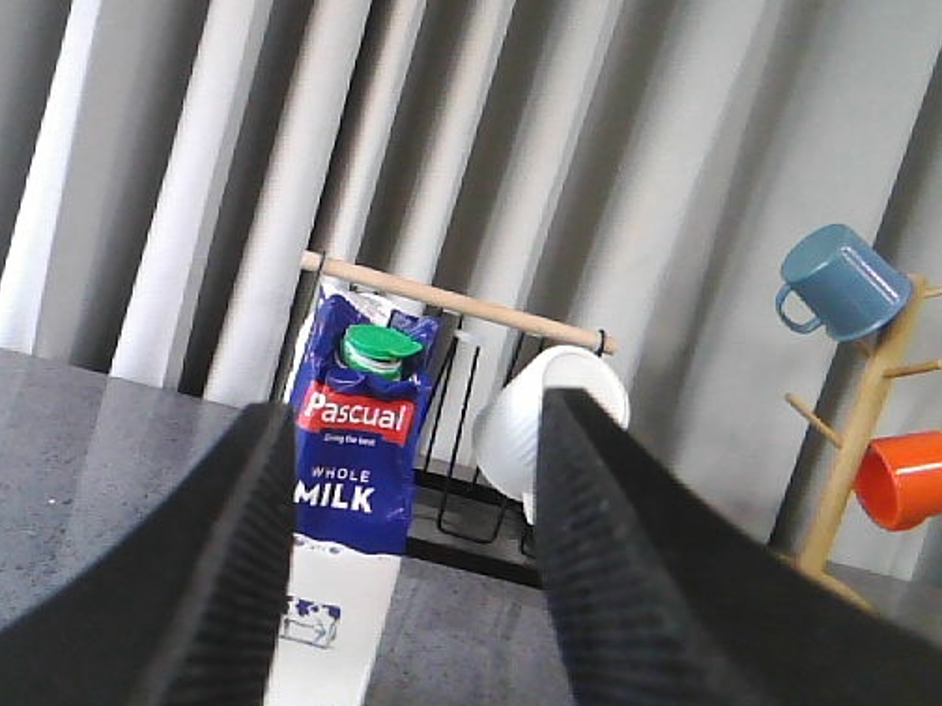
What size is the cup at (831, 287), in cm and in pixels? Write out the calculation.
Actual size ≈ 9.2 cm
Edges: (789, 252), (879, 328)
Apparent size = √((879 - 789)² + (328 - 252)²) = 118 px
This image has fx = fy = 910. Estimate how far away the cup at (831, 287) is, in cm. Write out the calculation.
Depth = focal length · actual size / apparent size = 910 · 9.2 / 118 = 70.9 cm
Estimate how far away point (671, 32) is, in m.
0.835
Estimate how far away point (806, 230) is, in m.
0.856
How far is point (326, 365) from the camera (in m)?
0.396
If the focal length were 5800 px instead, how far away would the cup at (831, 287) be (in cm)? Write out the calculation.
Depth = focal length · actual size / apparent size = 5800 · 9.2 / 118 = 452.2 cm
